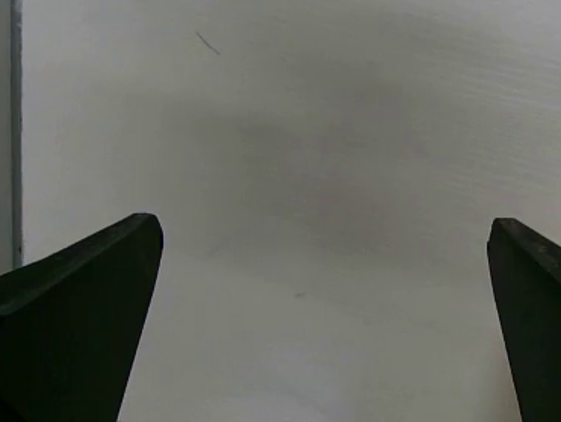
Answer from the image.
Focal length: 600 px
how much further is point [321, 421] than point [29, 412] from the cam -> Approx. 10.3 inches.
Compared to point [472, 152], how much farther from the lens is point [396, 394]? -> Approx. 3.1 inches.
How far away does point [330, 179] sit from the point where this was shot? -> Approx. 11.2 inches.
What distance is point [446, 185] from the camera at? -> Approx. 10.7 inches.
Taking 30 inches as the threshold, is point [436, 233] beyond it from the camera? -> No.
